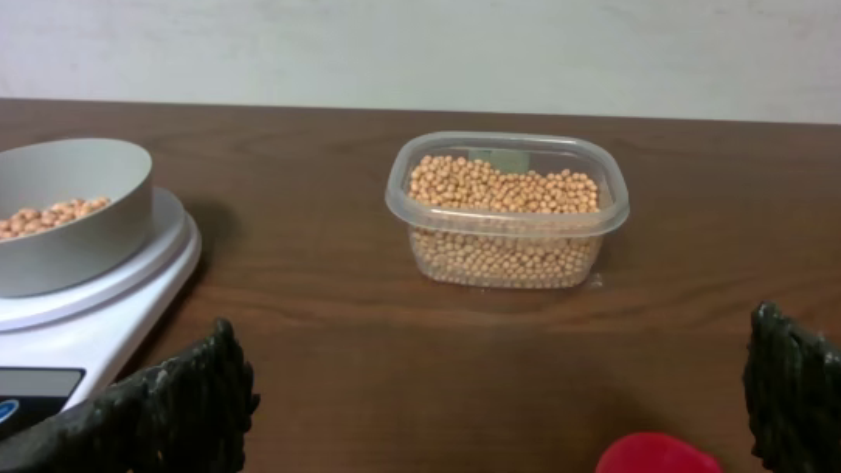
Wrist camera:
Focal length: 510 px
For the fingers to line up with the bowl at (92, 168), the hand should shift 10.5 inches left.
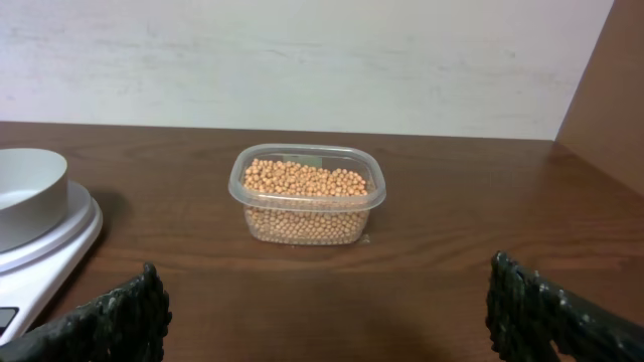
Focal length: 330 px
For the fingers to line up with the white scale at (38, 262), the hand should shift 9.4 inches left.
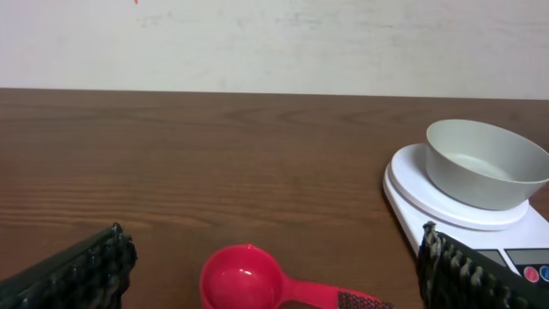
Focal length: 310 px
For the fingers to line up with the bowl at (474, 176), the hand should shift 7.0 inches right.
